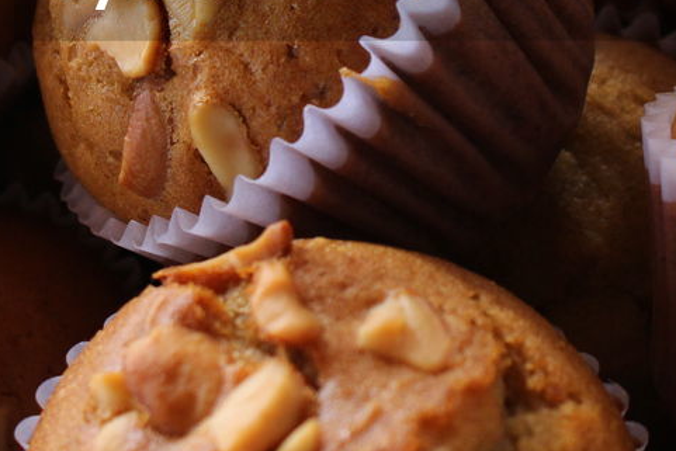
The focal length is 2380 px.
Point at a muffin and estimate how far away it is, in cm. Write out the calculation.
Location: (329, 425)
Edges: (38, 425), (626, 430)
Size in the image = √((626 - 38)² + (430 - 425)²) = 588 px
Physical size ≈ 5.7 cm
Depth = focal length · physical size / size in the image = 2380 · 5.7 / 588 = 23.1 cm
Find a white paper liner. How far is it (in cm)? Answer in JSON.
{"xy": [44, 398], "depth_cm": 26.3}
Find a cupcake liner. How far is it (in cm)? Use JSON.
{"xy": [426, 79], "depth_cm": 25.9}
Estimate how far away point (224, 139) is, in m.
0.258
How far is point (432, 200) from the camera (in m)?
0.270
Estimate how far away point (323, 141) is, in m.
0.254
